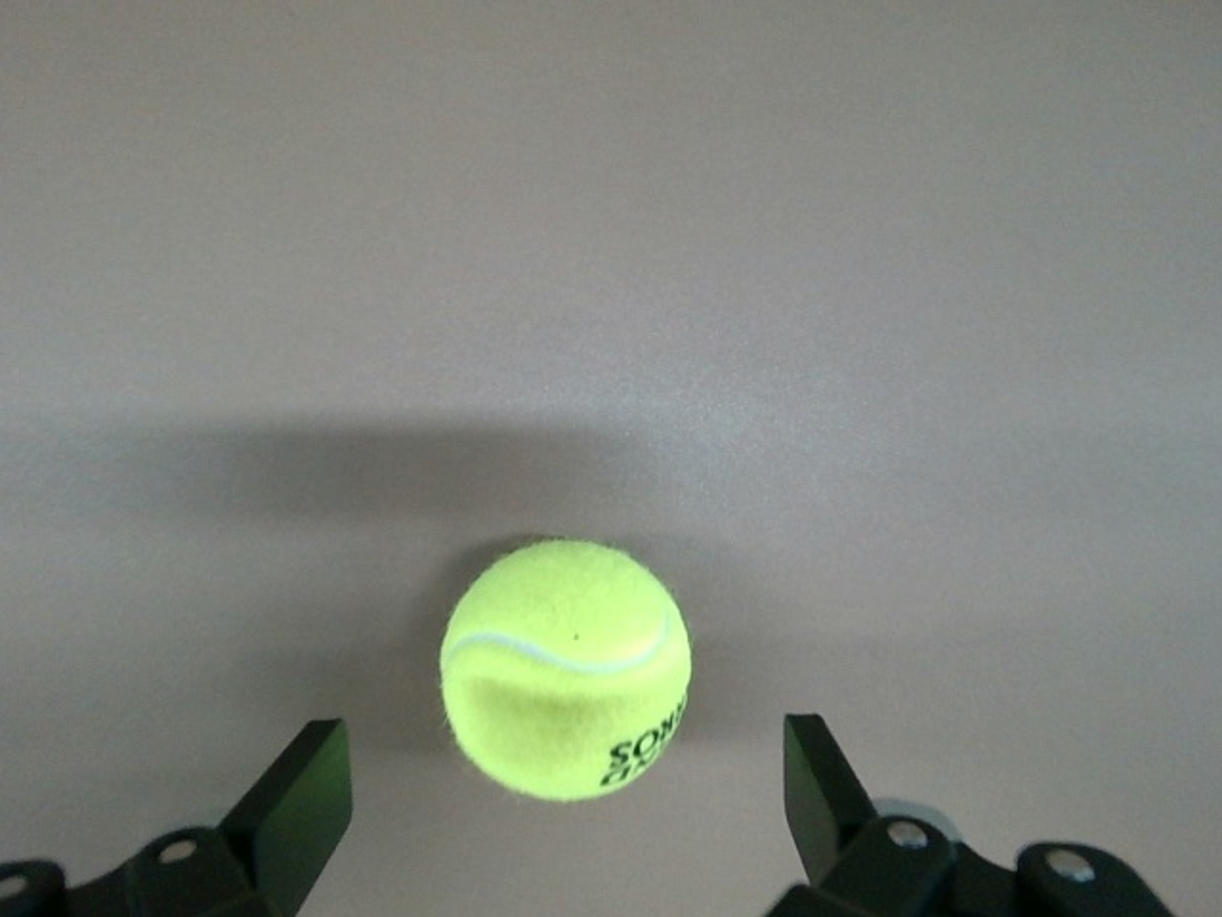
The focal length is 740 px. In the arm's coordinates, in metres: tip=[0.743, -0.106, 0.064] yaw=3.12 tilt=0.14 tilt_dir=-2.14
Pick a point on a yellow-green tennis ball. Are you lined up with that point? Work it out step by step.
Yellow-green tennis ball: pixel (566, 654)
Going straight down, the gripper lands at: (566, 730)
Offset right in the picture: about 0.000 m
Offset up in the picture: about 0.018 m
Picture right, in the arm's axes = (cos(yaw), sin(yaw)) = (cos(3.12), sin(3.12)) = (-1.000, 0.022)
Picture up, in the arm's axes = (-sin(yaw), cos(yaw)) = (-0.022, -1.000)
Move = offset right * picture right + offset up * picture up = 0.000 * (-1.000, 0.022) + 0.018 * (-0.022, -1.000) = (0.000, -0.018) m
Target = tip + move = (0.743, -0.106) + (0.000, -0.018) = (0.743, -0.124) m
Length of the move = sqrt(0.000^2 + (-0.018)^2) = 0.018 m
Lined up (within 0.02 m)? 0.018 < 0.02, so yes
